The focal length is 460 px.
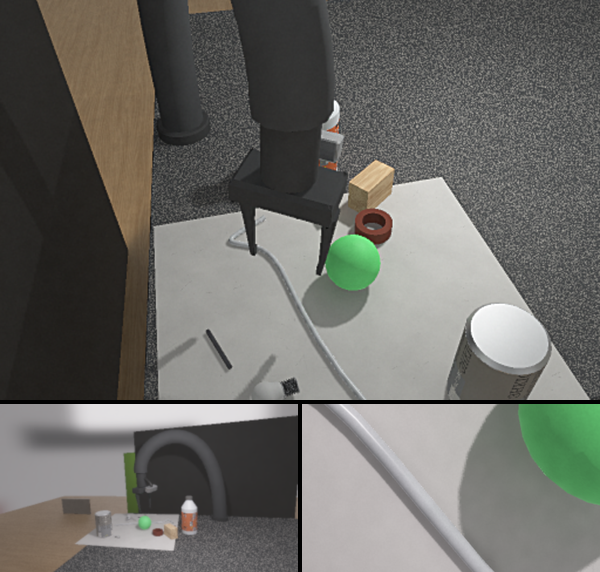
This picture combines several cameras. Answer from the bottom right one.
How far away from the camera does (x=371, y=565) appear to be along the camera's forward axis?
0.19 meters

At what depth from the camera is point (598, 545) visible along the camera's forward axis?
7.59 inches

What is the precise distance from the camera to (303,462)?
185mm

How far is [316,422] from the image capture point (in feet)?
0.60
